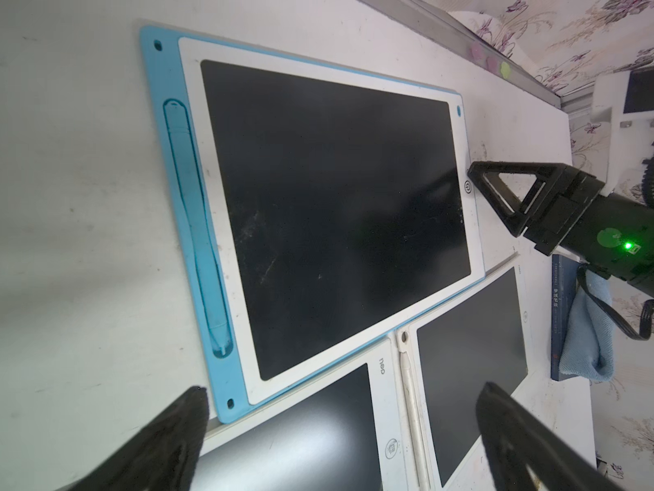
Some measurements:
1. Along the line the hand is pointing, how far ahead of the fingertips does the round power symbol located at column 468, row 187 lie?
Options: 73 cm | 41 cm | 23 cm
23 cm
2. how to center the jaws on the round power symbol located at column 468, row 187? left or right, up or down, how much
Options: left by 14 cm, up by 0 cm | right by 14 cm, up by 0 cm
right by 14 cm, up by 0 cm
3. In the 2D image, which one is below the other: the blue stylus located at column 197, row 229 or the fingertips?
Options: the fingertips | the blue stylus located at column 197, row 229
the fingertips
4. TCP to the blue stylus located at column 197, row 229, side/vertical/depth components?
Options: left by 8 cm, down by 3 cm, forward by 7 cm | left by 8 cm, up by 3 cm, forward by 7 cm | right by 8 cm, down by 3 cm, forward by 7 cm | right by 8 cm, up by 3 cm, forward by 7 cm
left by 8 cm, up by 3 cm, forward by 7 cm
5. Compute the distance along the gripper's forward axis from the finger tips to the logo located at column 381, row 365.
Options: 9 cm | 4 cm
9 cm
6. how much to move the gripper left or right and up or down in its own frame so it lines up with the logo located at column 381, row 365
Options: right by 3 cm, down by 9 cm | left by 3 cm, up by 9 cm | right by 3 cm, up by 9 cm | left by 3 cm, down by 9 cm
right by 3 cm, down by 9 cm
